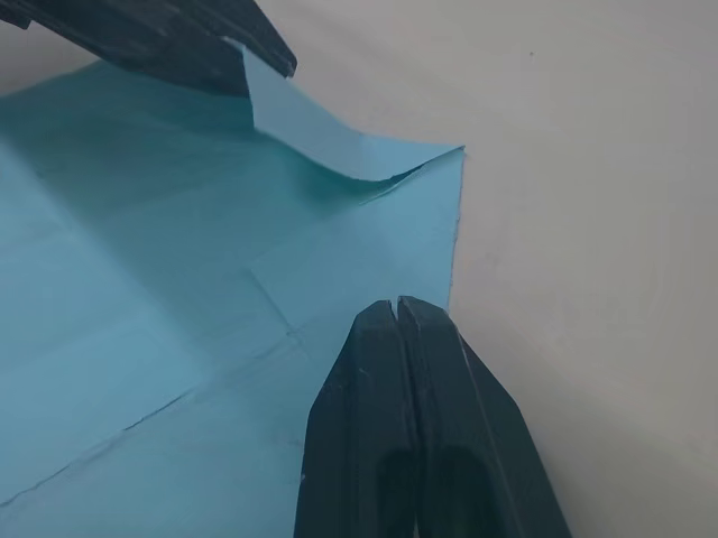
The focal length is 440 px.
(1) What's the distance from my viewpoint to the spot at pixel x=359, y=423? Roughly is fine.
Solution: approximately 6 centimeters
(2) Distance of the spot at pixel x=438, y=258 from the lens? Roughly is fine.
Solution: approximately 11 centimeters
(3) What distance is the spot at pixel x=92, y=430 from the camera at? Roughly is fine.
Solution: approximately 9 centimeters
(4) Camera distance of the spot at pixel x=323, y=203? Roughly is fine.
Solution: approximately 12 centimeters
